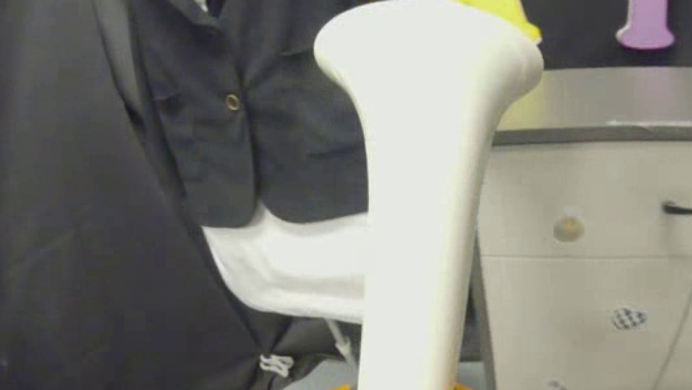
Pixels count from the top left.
For the white shirt at (293,261) and the black jacket at (260,46), which is farther from the camera? The white shirt.
ok so the grey-topped cabinet at (684,267) and the spot at pixel (149,124), which one is further away from the camera in this shot The spot at pixel (149,124).
Could you estimate how far the spot at pixel (631,319) is from the camera in centimeters? 38.1 cm.
What distance separates the spot at pixel (122,245) from the camera in centimeters? 120.4 cm.
